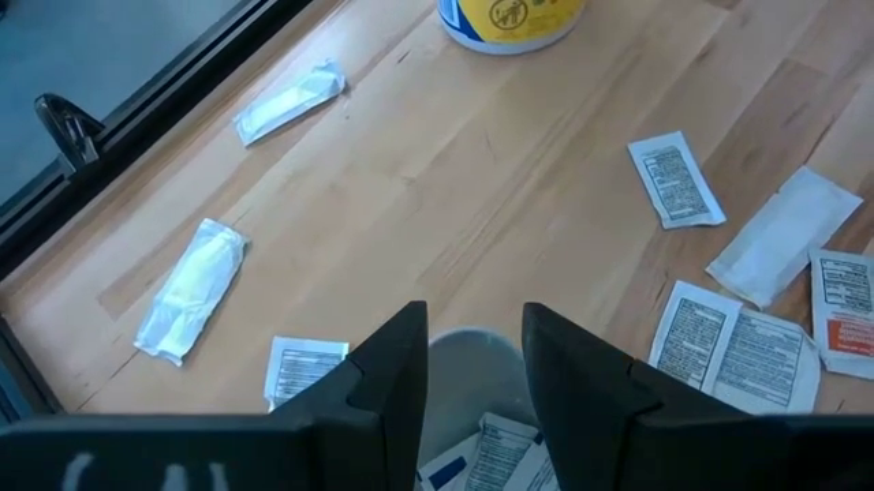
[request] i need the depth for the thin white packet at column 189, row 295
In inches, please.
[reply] ~11 in
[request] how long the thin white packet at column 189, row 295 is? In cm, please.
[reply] ~9 cm
